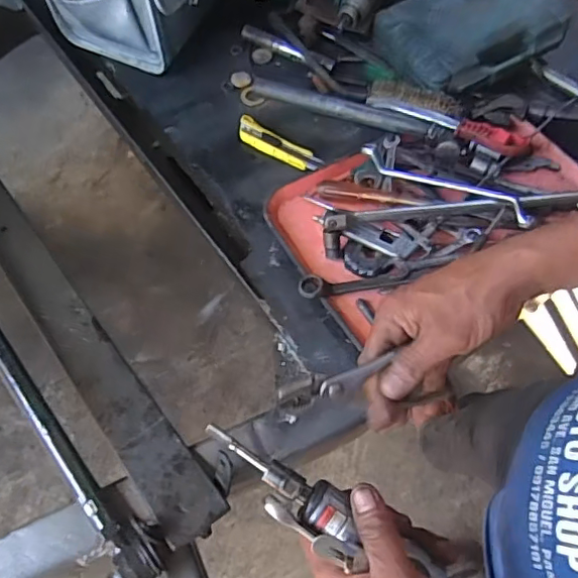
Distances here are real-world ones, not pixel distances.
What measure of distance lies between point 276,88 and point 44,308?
0.443 meters

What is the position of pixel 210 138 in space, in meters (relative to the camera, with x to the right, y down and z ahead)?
(-0.116, -0.222, 0.840)

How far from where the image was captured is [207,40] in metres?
0.913

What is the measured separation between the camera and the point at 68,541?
591 mm

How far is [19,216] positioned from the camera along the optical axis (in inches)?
33.73

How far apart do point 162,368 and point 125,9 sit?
829 mm

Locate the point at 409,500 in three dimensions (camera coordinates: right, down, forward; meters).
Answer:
(0.263, 0.465, 1.244)

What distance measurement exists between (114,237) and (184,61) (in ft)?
2.324

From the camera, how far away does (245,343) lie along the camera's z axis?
4.516 ft

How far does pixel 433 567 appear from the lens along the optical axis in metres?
0.371

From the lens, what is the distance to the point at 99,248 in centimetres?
149.7

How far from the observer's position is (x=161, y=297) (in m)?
1.416

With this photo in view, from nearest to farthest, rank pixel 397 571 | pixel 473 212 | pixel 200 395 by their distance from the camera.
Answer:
pixel 397 571 → pixel 473 212 → pixel 200 395

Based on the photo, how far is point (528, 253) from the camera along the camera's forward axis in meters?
0.385

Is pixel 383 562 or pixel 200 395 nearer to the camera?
pixel 383 562

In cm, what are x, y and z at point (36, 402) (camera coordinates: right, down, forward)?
(-28.6, 12.9, 63.8)

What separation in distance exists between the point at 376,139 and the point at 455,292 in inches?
18.33

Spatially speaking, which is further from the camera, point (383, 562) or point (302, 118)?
point (302, 118)

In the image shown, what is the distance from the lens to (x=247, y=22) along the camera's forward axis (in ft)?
3.013

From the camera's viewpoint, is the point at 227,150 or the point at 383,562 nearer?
the point at 383,562

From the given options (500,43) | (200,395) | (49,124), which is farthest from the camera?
(49,124)

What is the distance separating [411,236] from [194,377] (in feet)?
2.633

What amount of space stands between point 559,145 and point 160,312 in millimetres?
959
